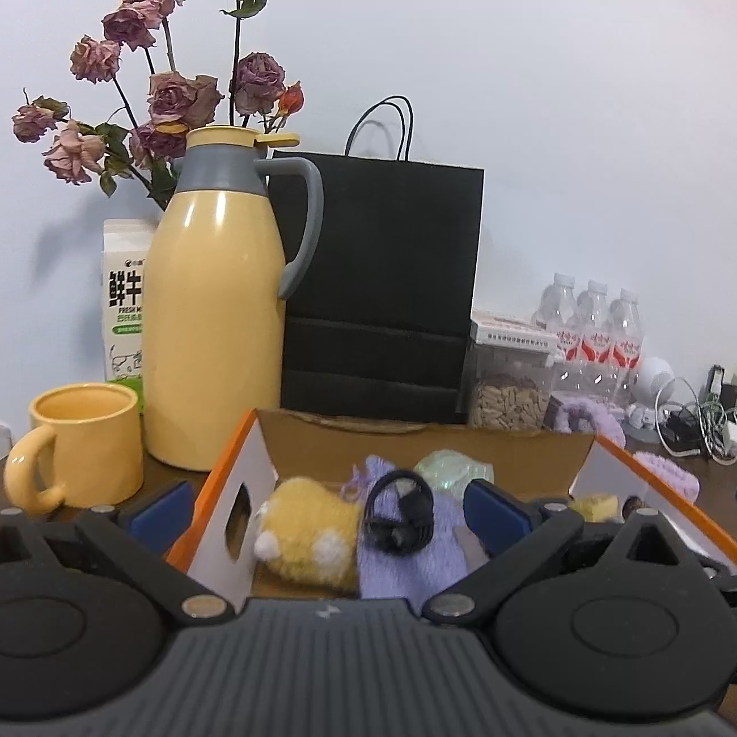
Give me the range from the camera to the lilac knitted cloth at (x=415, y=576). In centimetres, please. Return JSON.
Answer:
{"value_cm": 19}
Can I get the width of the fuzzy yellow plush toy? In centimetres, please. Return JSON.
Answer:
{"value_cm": 5}
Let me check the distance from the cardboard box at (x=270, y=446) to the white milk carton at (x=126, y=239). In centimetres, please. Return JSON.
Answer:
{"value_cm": 29}
